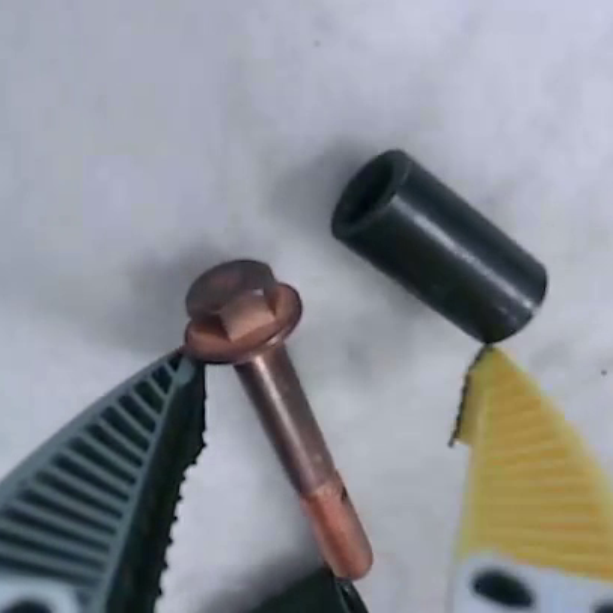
Prompt: Which direction, right or left, gets the copper bolt at pixel (273, 395) over to the black sleeve at pixel (439, 268)?
Response: Right.

Prompt: Is the width of the black sleeve at pixel (439, 268) greater than 3.9 cm?
Response: No.

Prompt: With respect to the image's vertical axis, is the black sleeve at pixel (439, 268) displaced down or up from the copper bolt at pixel (273, 395)?
Response: Up.

